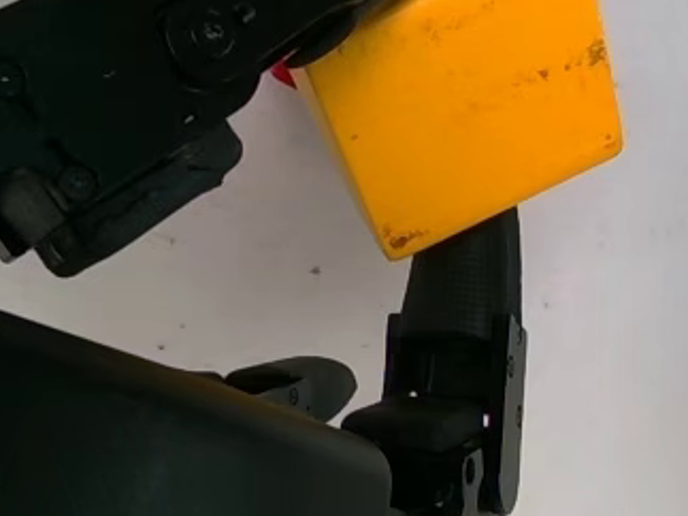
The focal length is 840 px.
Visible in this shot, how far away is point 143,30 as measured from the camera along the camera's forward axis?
0.087m

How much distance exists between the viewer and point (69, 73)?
0.082 meters

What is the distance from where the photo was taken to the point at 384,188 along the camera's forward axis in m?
0.141

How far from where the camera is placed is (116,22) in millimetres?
85

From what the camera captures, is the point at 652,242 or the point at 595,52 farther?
the point at 652,242

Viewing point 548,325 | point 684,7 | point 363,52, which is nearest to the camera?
point 363,52

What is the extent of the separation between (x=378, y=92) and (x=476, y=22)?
0.067ft

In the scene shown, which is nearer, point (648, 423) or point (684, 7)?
point (684, 7)

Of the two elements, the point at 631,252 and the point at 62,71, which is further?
the point at 631,252

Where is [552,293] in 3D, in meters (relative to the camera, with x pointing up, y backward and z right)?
(-0.012, -0.293, 0.072)

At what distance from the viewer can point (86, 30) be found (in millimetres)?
84

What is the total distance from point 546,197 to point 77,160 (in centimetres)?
21.1

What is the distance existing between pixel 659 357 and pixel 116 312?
0.199 m

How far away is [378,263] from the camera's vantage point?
27.3cm

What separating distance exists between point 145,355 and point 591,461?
183mm

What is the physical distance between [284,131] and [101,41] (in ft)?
0.525

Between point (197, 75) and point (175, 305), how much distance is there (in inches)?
7.43

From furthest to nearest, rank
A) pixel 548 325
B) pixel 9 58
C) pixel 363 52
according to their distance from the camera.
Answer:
pixel 548 325 → pixel 363 52 → pixel 9 58

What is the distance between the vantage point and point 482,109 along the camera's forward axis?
0.142 metres

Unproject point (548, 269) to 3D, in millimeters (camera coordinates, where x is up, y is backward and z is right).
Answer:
(-4, -287, 69)

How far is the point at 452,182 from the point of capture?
0.476 ft

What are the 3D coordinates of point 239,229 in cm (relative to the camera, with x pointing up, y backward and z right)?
(0.9, -25.8, -3.2)

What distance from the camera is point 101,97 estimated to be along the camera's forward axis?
8.4 cm
